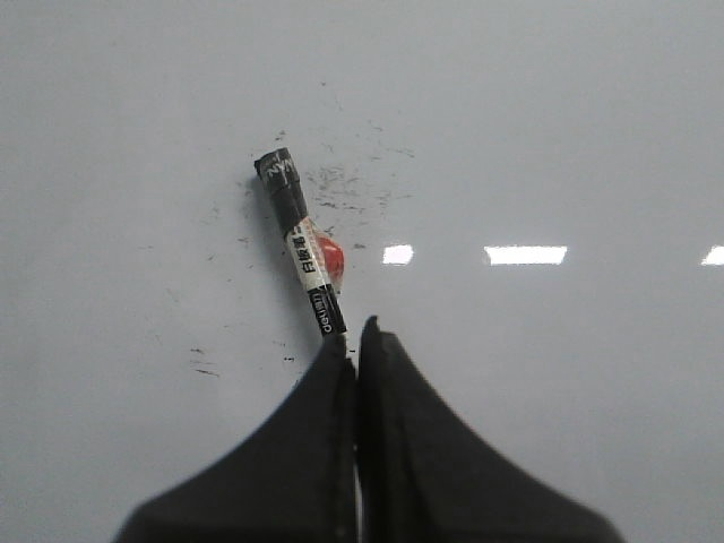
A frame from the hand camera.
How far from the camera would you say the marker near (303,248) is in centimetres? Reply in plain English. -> It's 30 cm away.
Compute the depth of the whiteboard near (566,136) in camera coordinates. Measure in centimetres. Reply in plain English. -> It's about 34 cm away.
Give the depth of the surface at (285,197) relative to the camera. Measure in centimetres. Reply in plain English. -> About 30 cm from the camera.
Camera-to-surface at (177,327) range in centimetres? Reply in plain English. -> About 32 cm.
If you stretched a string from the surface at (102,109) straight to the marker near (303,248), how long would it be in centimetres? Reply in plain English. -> It's about 15 cm.
